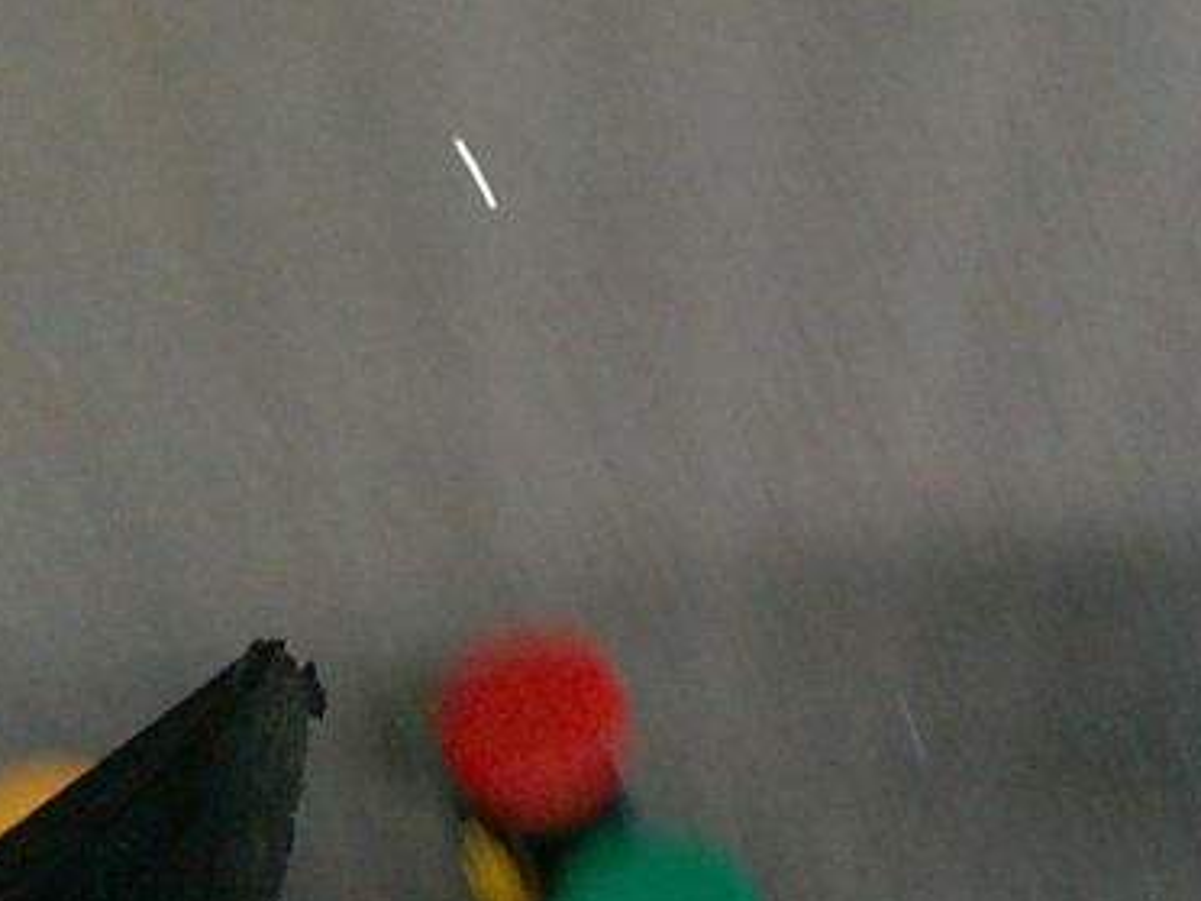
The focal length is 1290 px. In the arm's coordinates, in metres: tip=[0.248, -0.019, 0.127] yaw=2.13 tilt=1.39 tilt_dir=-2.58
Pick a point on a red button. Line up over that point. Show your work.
Red button: at (527, 728)
Where the gripper would land: below the image
Error right in the image: about -0.042 m
Error up in the image: about 0.089 m
Image right, in the arm's axes = (cos(yaw), sin(yaw)) = (cos(2.13), sin(2.13)) = (-0.531, 0.848)
Image up, in the arm's axes = (-sin(yaw), cos(yaw)) = (-0.848, -0.531)
Move = error right * image right + error up * image up = -0.042 * (-0.531, 0.848) + 0.089 * (-0.848, -0.531) = (-0.053, -0.083) m
Target = tip + move = (0.248, -0.019) + (-0.053, -0.083) = (0.195, -0.102) m
Distance to move = sqrt((-0.053)^2 + (-0.083)^2) = 0.098 m
Lined up to begin with (within 0.02 m)? 0.098 >= 0.02, so no
